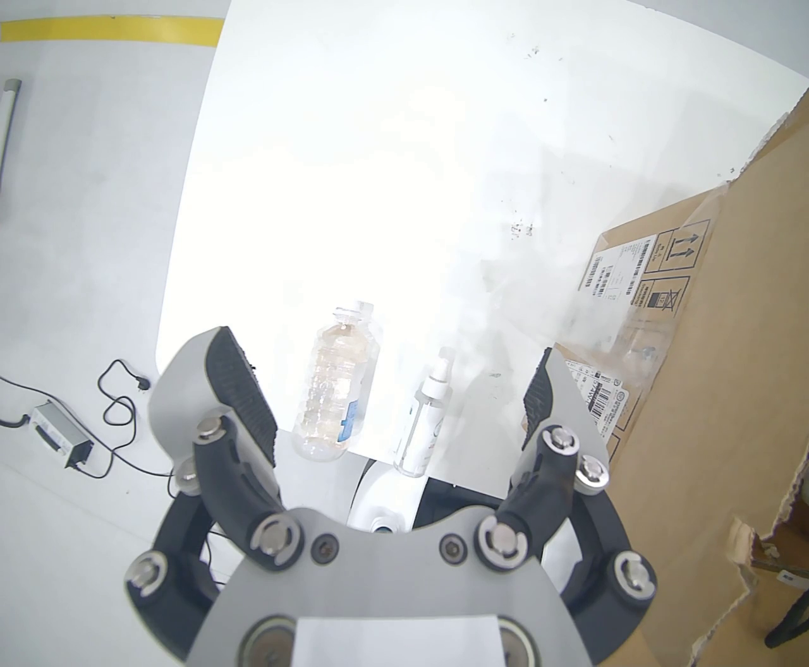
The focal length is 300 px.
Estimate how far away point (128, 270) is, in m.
1.03
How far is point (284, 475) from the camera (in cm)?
105.6
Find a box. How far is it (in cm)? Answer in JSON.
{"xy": [703, 334], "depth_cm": 13.7}
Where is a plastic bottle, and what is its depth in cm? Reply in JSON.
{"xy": [425, 417], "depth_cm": 33.2}
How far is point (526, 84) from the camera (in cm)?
30.8
